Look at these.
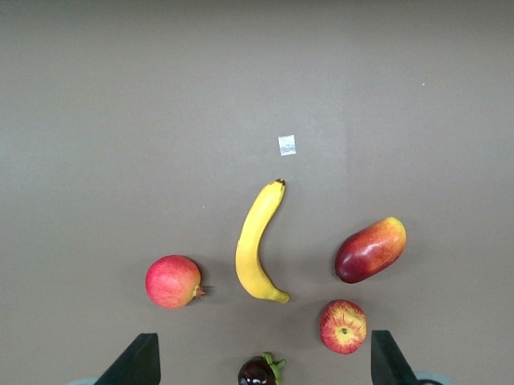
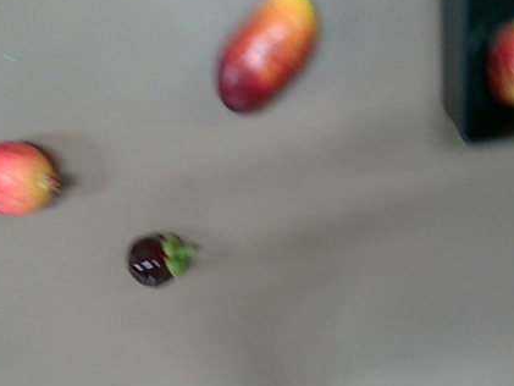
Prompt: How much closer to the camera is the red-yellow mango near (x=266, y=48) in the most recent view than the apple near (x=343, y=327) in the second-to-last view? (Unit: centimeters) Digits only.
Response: 9.3

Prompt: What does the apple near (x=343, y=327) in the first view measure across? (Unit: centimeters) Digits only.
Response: 6.6

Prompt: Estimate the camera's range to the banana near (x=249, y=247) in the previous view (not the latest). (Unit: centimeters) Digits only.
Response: 53.6

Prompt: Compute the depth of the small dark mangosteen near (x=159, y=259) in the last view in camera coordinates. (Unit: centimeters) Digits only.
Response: 51.8

